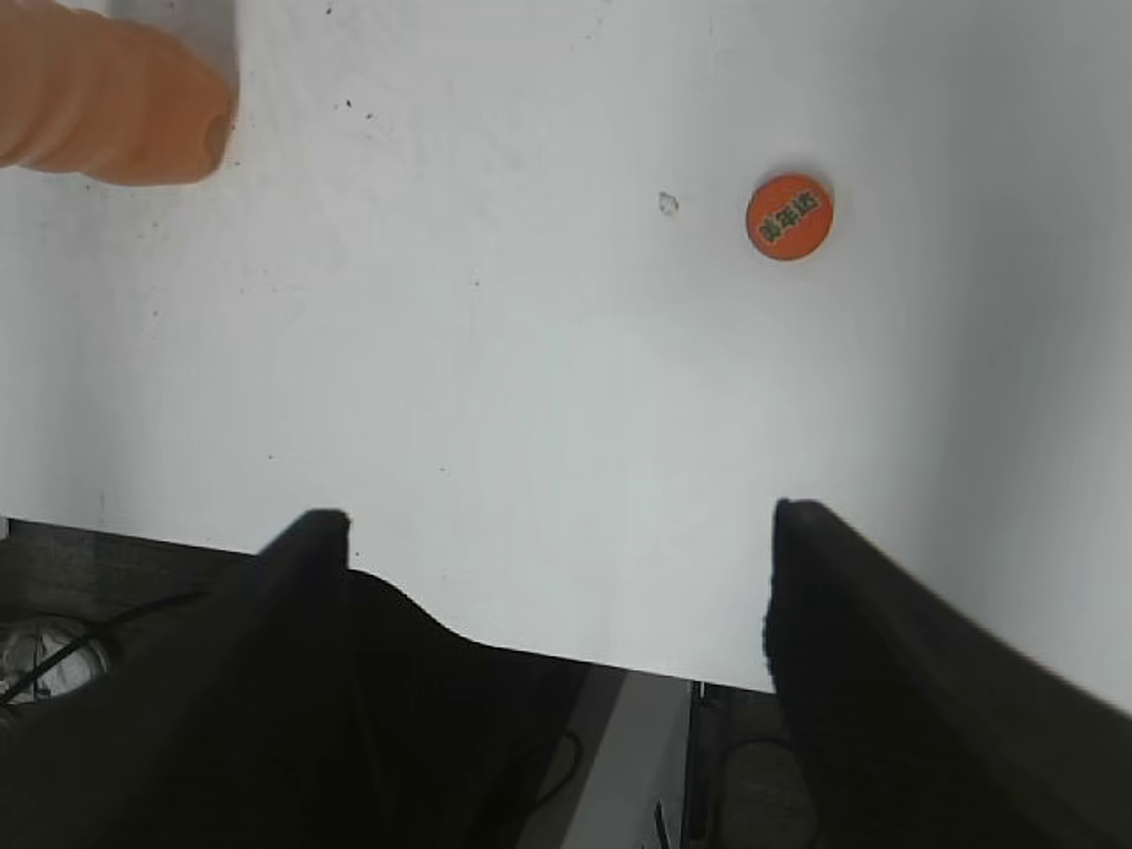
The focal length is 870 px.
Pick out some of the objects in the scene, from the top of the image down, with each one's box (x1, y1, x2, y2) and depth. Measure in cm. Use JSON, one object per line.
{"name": "orange plastic bottle", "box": [0, 0, 233, 186], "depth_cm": 29.6}
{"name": "orange bottle cap", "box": [746, 173, 833, 260], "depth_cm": 29.6}

